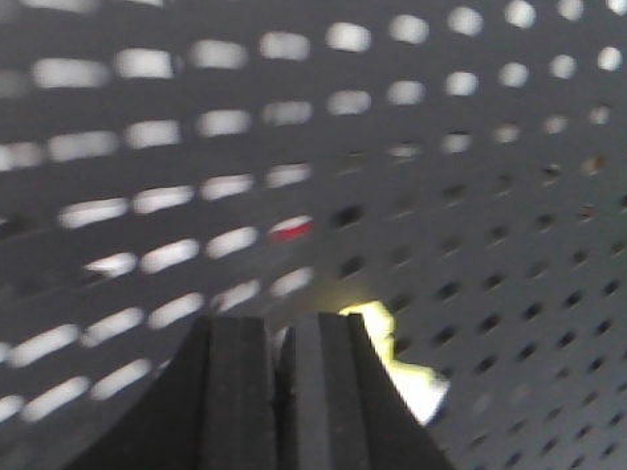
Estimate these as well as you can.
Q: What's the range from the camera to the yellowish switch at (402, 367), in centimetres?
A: about 19.9 centimetres
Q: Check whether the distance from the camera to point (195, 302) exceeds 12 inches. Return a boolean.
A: false
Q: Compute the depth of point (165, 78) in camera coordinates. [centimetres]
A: about 13.7 centimetres
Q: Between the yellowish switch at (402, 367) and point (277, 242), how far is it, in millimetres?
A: about 61 millimetres
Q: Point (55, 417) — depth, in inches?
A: about 6.3 inches
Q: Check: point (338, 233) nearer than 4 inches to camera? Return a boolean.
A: false
